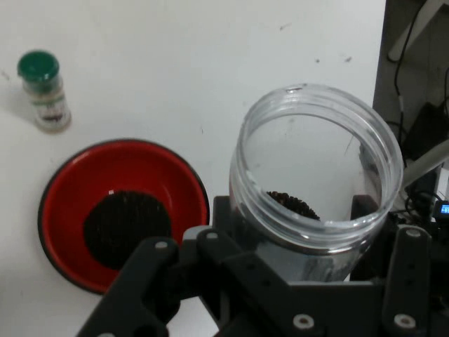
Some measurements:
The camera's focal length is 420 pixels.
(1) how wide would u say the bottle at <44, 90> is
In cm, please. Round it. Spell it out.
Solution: Three centimetres.
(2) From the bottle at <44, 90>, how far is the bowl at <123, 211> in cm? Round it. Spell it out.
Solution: Fourteen centimetres.
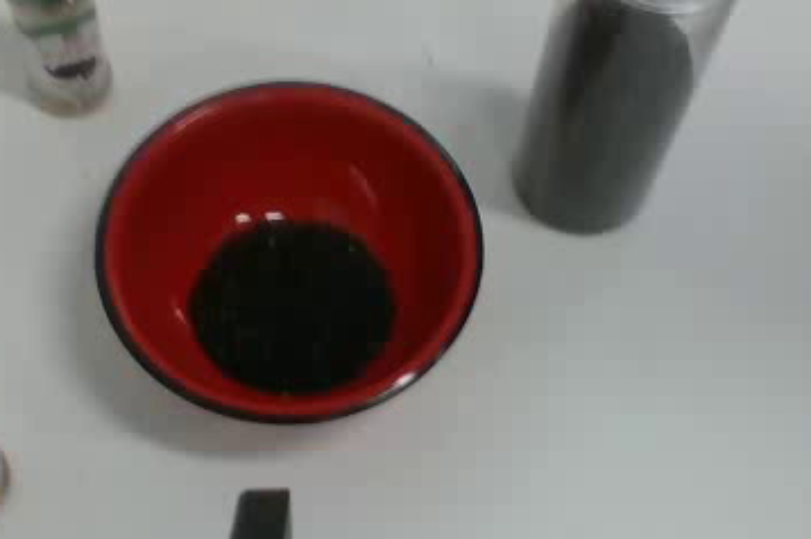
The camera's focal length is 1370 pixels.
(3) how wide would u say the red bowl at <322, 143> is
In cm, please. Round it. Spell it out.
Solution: Fifteen centimetres.
